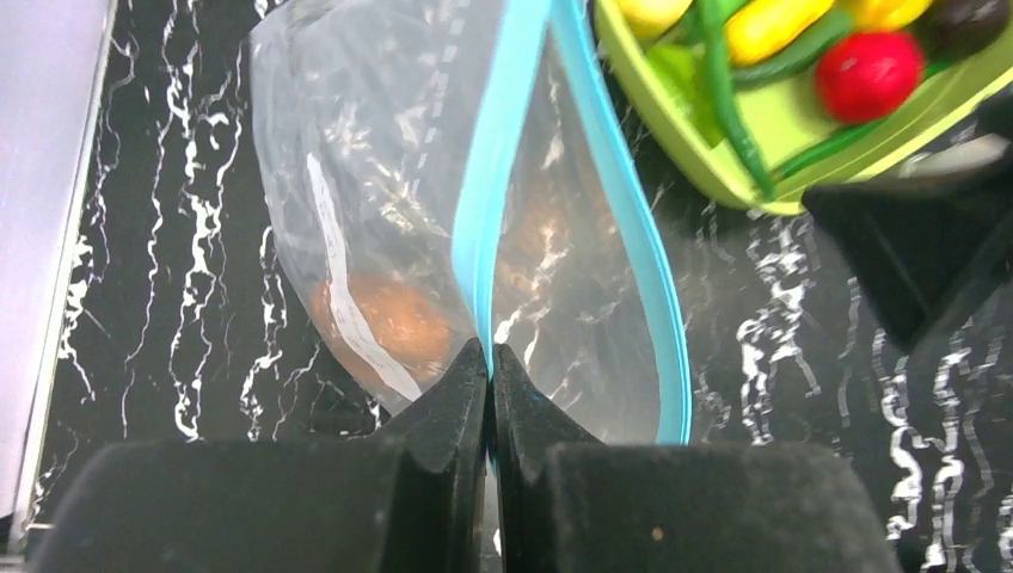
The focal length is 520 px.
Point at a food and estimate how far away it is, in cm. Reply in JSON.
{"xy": [870, 68], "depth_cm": 40.7}
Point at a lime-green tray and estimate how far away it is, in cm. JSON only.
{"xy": [790, 124], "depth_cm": 46.7}
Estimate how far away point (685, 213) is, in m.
0.46
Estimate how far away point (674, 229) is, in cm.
45.5
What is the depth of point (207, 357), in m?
0.42
